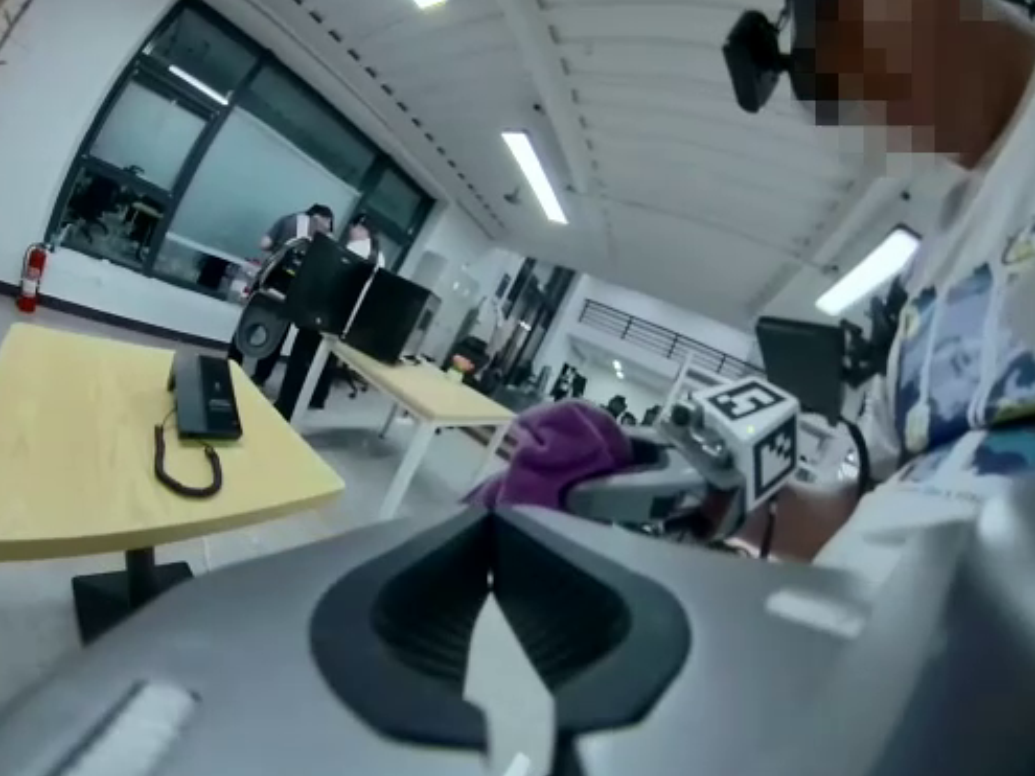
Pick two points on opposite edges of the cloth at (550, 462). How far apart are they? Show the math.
Real size ≈ 6.0 cm
Edges: (523, 413), (567, 491)
Size in pixels = √((567 - 523)² + (491 - 413)²) = 90 px
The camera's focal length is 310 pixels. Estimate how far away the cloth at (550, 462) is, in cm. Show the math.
Distance from the camera = focal length × real size / size in pixels = 310 × 6.0 / 90 = 20.7 cm
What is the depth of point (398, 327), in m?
1.60
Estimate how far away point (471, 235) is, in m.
4.24
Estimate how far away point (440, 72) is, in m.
1.89
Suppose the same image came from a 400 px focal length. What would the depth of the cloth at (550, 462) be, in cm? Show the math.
Distance from the camera = focal length × real size / size in pixels = 400 × 6.0 / 90 = 26.7 cm
